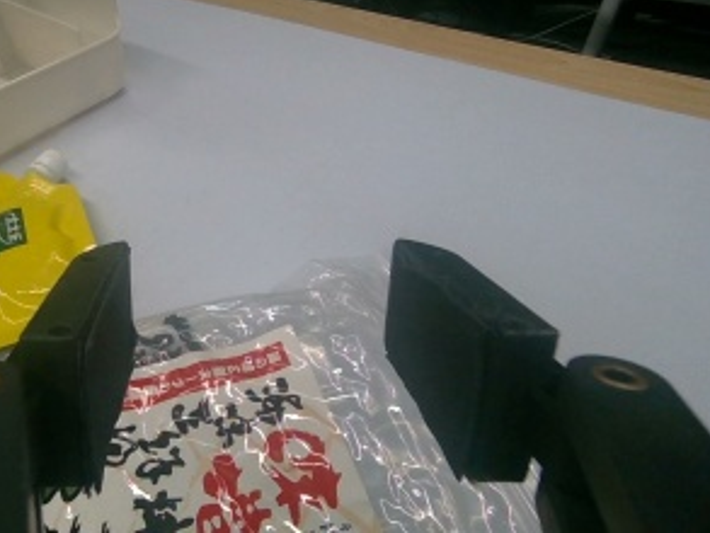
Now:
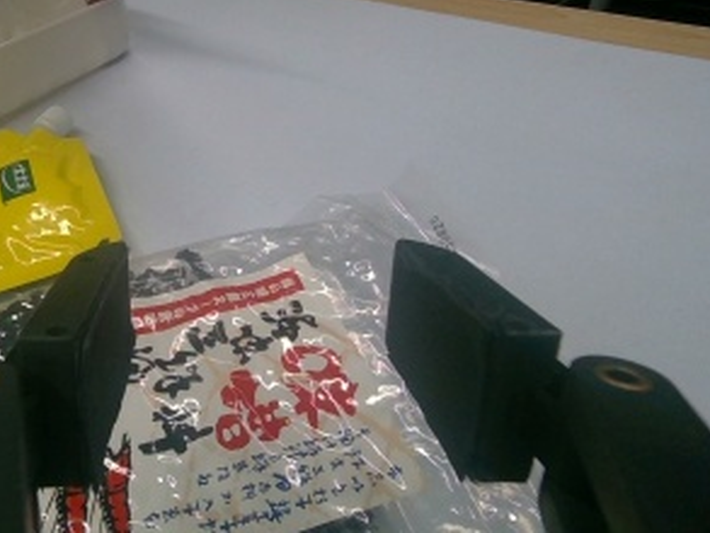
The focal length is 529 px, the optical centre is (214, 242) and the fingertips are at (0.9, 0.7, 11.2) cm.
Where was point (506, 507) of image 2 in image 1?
out of view
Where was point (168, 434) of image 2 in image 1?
[148, 525]
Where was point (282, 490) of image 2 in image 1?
out of view
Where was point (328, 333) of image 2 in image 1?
[312, 415]
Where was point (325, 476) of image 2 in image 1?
out of view
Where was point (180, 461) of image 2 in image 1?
out of view
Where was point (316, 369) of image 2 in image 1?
[299, 456]
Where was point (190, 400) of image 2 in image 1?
[171, 488]
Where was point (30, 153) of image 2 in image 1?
[23, 201]
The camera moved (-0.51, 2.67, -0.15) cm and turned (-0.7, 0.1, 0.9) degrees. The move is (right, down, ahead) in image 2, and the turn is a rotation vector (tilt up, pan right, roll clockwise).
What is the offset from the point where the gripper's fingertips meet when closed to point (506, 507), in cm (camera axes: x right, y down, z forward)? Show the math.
In image 1: out of view, so can't triangulate
Depth by eye ≈ 16.9 cm
Right of the camera ≈ 9.4 cm
Down from the camera ≈ 8.6 cm
Offset = (right, down, depth) − fingertips = (9.4, 8.6, 16.9) − (0.9, 0.7, 11.2) = (8.5, 7.9, 5.7) cm
Between the fingers? no
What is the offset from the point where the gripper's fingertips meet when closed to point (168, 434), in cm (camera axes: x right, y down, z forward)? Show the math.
In image 1: (148, 525)
Lens distortion: small
Corrected for the turn = (148, 525) rotated by (0.7, -0.1, -0.9) degrees = (152, 518)
Parallax in y = 518 − 434 = 84 px
Pixels from centre = 518 − 242 = 276 px
Depth = (focal length × move down − pixels from centre × move ahead) / parallax = (529 × 2.67 − 276 × (-0.15)) / 84 = (1412.43 − (-41.4)) / 84 = 1453.83 / 84 = 17.3 cm
Right of the camera = (x − centre x) × depth / focal length = (168 − 214) × 17.3 / 529 = -1.5 cm
Down from the camera = (y − centre y) × depth / focal length = (434 − 242) × 17.3 / 529 = 6.3 cm
Offset = (right, down, depth) − fingertips = (-1.5, 6.3, 17.3) − (0.9, 0.7, 11.2) = (-2.4, 5.6, 6.1) cm
Between the fingers? no
